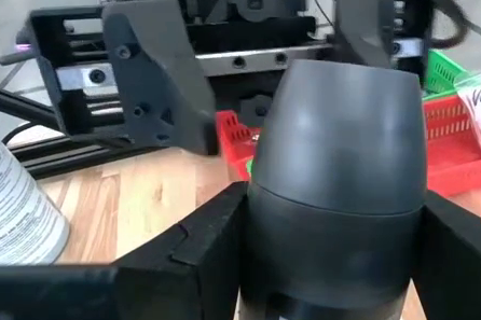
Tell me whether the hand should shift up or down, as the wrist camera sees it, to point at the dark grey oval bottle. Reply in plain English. In the gripper's camera frame, the direction toward the dark grey oval bottle is up.
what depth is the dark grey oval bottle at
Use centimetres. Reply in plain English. Seen from the camera, the dark grey oval bottle lies at a depth of 7.1 cm.
